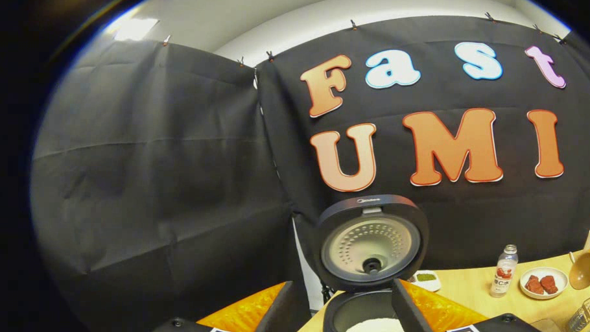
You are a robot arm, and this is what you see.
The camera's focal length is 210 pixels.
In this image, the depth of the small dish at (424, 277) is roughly 556 millimeters.
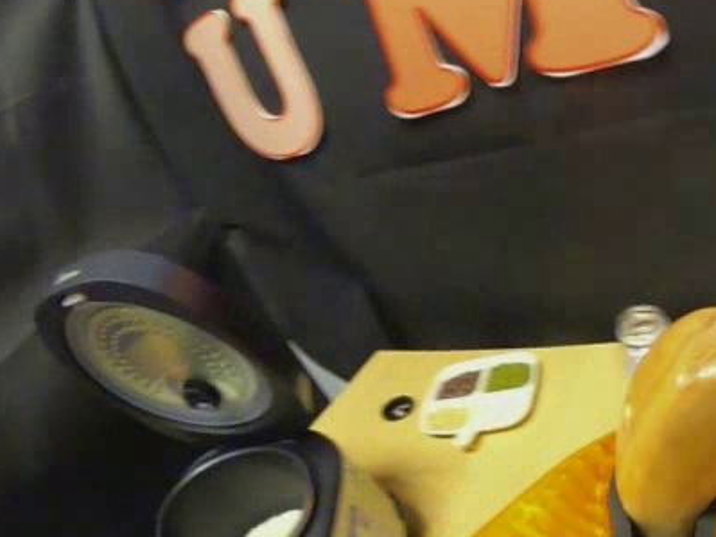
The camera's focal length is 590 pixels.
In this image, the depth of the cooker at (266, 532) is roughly 584 millimeters.
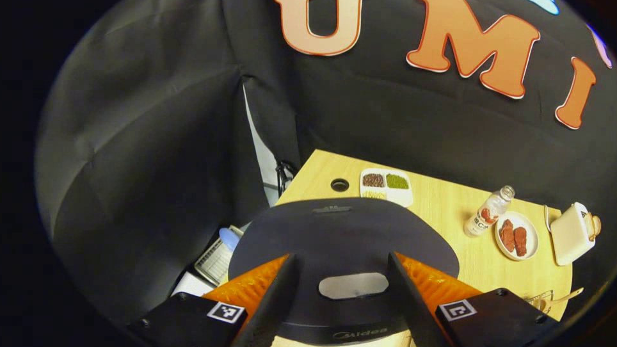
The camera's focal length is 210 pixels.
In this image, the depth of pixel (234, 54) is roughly 688 millimeters.
